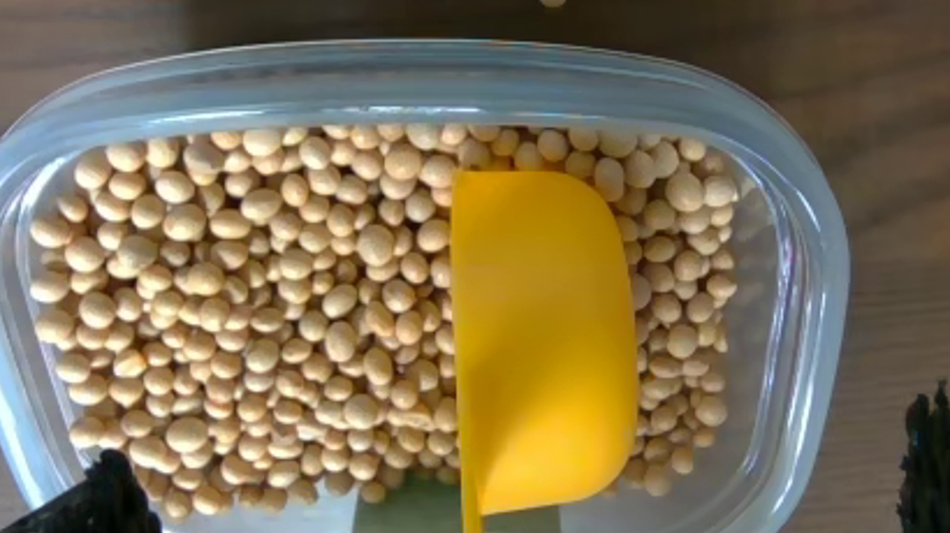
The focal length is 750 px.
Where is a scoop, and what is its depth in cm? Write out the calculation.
Position in the image: (541, 281)
Endpoints: (460, 413), (636, 405)
Apparent size = √((636 − 460)² + (413 − 405)²) = 176 px
Actual size ≈ 3.1 cm
Distance from the camera = focal length × actual size ÷ apparent size = 750 × 3.1 ÷ 176 = 13.2 cm
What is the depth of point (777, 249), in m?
0.140
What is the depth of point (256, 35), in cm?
18.5
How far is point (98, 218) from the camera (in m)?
0.140
